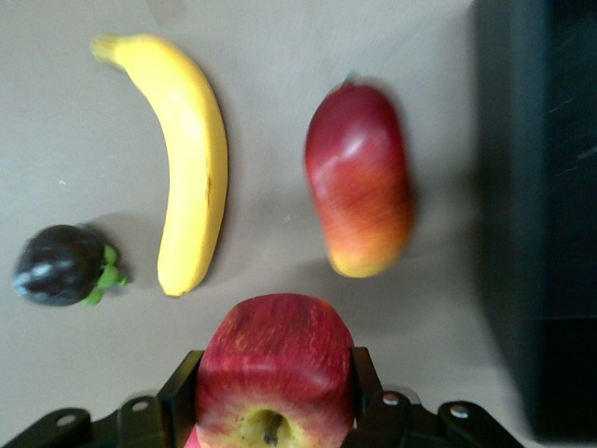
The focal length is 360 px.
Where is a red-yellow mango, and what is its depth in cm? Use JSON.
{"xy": [359, 178], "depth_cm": 19.9}
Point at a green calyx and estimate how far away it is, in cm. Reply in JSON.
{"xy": [110, 276], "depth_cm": 28.9}
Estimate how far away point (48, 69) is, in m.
0.27
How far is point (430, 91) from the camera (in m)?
0.23
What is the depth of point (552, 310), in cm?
26.1
